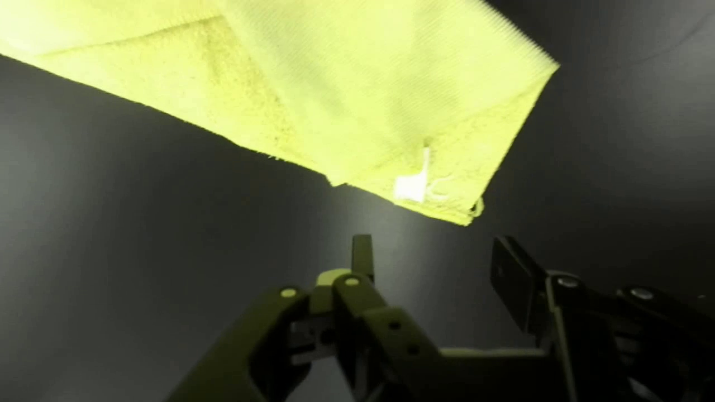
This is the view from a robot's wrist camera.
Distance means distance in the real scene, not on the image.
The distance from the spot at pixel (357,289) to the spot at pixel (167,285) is 30.9 cm.
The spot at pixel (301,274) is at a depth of 32.6 cm.
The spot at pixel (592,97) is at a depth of 20.6 cm.
